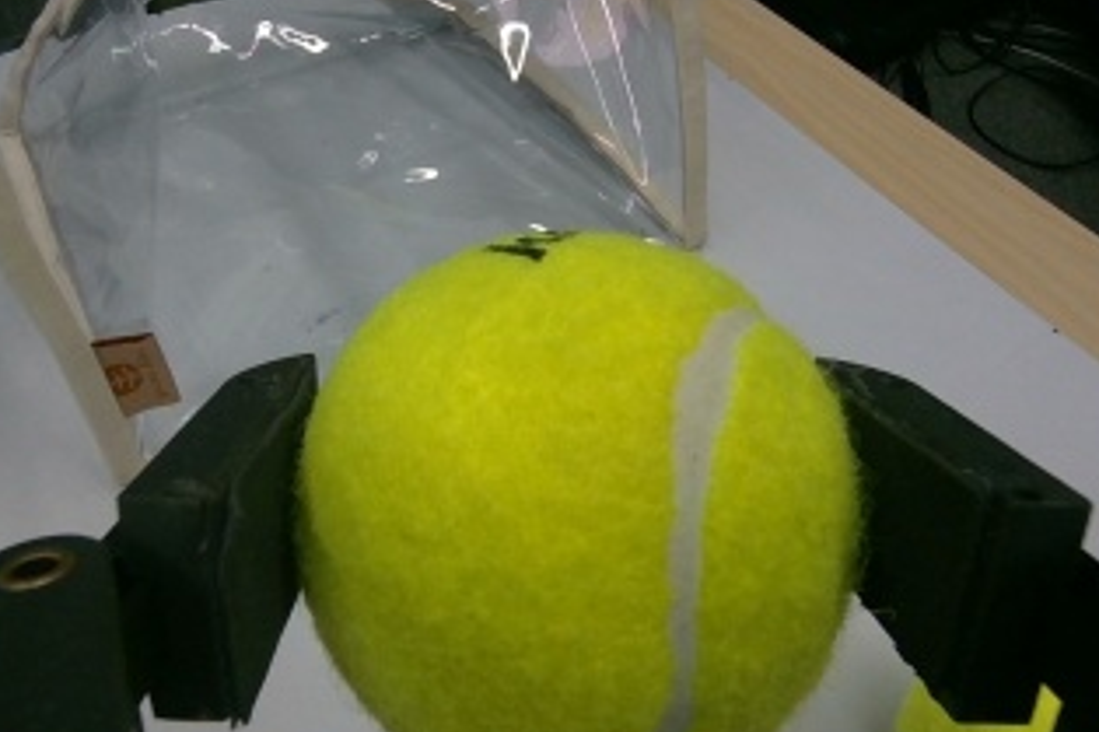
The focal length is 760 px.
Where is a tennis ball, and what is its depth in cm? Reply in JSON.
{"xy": [579, 527], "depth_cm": 6.7}
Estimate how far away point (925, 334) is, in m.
0.305
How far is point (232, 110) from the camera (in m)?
0.375
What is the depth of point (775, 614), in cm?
7.1
